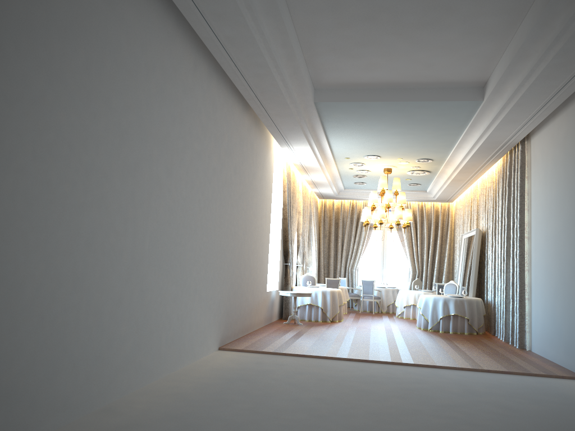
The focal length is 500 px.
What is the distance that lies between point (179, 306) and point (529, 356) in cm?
630

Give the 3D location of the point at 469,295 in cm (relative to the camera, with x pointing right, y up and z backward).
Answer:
(469, -206, -1281)

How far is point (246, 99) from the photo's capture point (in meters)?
8.25

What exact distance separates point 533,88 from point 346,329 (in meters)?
6.58

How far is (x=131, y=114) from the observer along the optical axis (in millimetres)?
4903

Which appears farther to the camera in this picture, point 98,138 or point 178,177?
point 178,177

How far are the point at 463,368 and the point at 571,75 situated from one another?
14.2ft

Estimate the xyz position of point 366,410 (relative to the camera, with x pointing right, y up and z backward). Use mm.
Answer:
(781, -1917, -4892)

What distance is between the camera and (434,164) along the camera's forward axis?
1340 cm

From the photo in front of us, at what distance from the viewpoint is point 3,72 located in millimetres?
3222

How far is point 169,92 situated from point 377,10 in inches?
109

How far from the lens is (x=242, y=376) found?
6137 millimetres

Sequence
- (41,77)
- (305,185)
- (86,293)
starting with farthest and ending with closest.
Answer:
(305,185) → (86,293) → (41,77)

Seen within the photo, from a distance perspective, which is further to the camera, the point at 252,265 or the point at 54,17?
the point at 252,265

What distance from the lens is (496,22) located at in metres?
6.34

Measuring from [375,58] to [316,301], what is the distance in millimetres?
7028

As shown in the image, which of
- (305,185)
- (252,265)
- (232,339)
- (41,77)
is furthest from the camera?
(305,185)

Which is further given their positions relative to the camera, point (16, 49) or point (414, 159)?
point (414, 159)

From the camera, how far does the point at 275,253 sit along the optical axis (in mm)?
12850

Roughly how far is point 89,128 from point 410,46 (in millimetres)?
4815

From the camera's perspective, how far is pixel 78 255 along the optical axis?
13.5ft

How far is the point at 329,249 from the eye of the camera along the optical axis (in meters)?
19.0

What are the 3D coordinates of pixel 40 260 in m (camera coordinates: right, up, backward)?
(-1.81, -0.33, -3.65)
